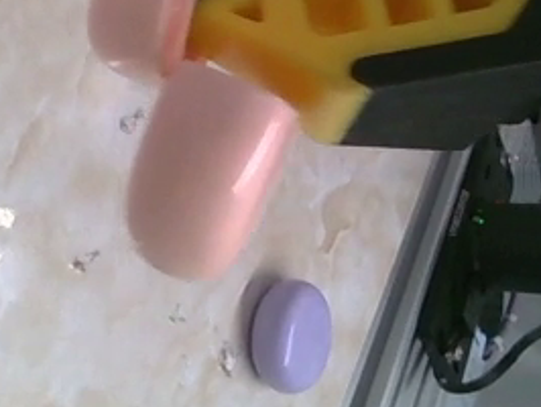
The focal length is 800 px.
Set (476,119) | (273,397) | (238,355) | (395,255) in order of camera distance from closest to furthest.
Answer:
(476,119) → (238,355) → (273,397) → (395,255)

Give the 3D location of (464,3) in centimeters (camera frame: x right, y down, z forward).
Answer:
(3.3, -3.4, 13.4)

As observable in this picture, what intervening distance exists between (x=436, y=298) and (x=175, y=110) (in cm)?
42.6

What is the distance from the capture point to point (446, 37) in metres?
0.13

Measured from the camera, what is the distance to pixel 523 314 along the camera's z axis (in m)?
0.69

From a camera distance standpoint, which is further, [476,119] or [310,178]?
[310,178]

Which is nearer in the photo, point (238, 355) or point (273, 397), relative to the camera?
point (238, 355)

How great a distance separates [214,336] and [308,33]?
221 millimetres

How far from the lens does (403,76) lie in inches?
5.06

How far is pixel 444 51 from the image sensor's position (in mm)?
127

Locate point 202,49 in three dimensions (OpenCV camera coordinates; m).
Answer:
(-0.012, -0.028, 0.143)

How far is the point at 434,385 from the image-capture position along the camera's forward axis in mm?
531

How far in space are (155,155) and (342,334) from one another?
330 mm

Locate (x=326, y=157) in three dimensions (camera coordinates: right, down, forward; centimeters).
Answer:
(2.9, -2.4, 41.6)

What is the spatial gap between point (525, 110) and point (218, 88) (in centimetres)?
6.6

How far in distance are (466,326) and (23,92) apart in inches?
15.25

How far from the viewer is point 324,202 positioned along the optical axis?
41.4 centimetres

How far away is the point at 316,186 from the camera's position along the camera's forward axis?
40.8cm

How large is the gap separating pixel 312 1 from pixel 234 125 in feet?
0.12

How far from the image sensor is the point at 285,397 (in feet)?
1.26

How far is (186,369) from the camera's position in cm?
32.2

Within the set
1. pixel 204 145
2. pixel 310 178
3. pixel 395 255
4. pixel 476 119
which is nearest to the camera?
pixel 204 145

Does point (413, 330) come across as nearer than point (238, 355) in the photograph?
No
